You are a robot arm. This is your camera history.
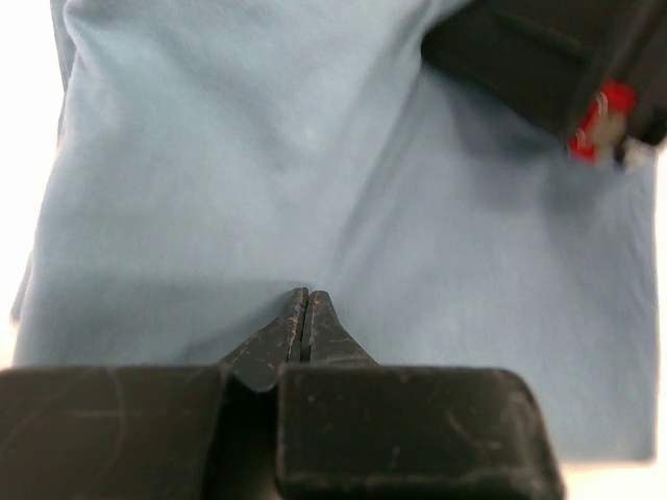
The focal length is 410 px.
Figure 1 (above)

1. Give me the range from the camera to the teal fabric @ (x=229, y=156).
Somewhere near 5.4 in.
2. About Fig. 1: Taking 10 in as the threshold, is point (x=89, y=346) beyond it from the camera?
No
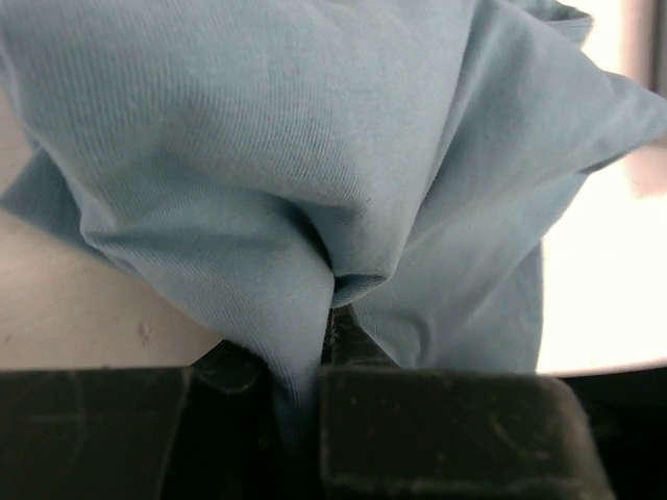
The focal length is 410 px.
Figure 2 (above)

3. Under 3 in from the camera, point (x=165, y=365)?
No
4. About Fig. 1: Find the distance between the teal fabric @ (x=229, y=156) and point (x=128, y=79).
Estimated: 1.5 in.
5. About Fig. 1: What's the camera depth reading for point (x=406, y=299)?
Depth: 6.3 in.
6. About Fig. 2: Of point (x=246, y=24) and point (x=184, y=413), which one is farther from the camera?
Point (x=246, y=24) is deeper.
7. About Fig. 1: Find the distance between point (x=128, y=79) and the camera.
Around 5.0 in.
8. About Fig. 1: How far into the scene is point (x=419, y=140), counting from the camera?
Maybe 6.7 in.
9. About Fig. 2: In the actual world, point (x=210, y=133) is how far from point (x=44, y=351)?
Just about 3.1 in.
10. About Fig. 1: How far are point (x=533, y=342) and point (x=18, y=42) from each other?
It's about 8.9 in.
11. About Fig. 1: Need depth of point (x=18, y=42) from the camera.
Looks like 5.3 in.
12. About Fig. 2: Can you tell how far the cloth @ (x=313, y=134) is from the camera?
Close to 3.5 in.
